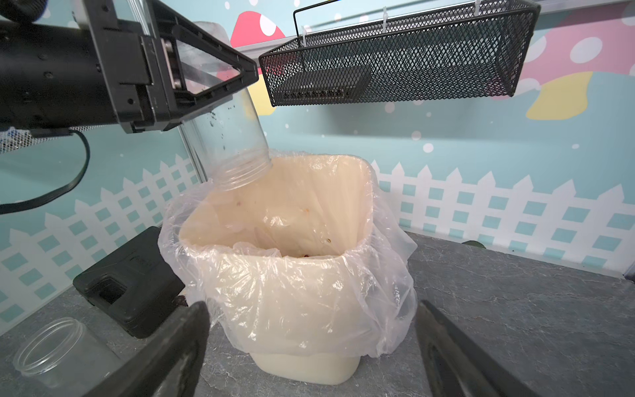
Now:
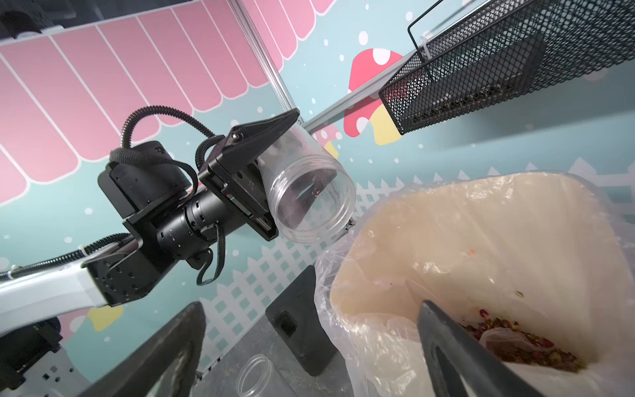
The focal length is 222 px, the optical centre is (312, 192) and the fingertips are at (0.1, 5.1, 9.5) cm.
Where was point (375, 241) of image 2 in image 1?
[234, 193]
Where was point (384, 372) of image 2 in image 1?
[224, 282]
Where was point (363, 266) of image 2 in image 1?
[219, 211]
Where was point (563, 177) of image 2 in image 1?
[361, 161]
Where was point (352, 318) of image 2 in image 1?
[200, 248]
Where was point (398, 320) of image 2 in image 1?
[242, 243]
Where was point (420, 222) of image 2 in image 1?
[274, 182]
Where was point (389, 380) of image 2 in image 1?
[228, 286]
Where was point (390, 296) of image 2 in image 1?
[239, 237]
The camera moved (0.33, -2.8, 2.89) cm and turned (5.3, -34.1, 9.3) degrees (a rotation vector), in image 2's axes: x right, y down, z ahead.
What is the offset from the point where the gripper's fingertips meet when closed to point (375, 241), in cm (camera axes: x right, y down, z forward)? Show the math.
Match in image 1: (234, 193)
Lens distortion: small, but non-square pixels can throw off triangulation
Depth by eye ≈ 29.9 cm
Right of the camera ≈ 8.5 cm
Down from the camera ≈ 6.1 cm
Offset = (right, down, depth) − fingertips = (8.5, 6.1, 29.9) − (0.1, 5.1, 9.5) = (8.4, 1.0, 20.4) cm
Would closing now pinch that exact spot? no
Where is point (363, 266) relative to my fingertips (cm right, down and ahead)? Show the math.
Match in image 1: (219, 211)
Lens distortion: small, but non-square pixels can throw off triangulation
Depth by eye ≈ 26.3 cm
Right of the camera ≈ 6.1 cm
Down from the camera ≈ 8.2 cm
Offset = (right, down, depth) − fingertips = (6.1, 8.2, 26.3) − (0.1, 5.1, 9.5) = (6.0, 3.1, 16.8) cm
Would closing now pinch that exact spot? no
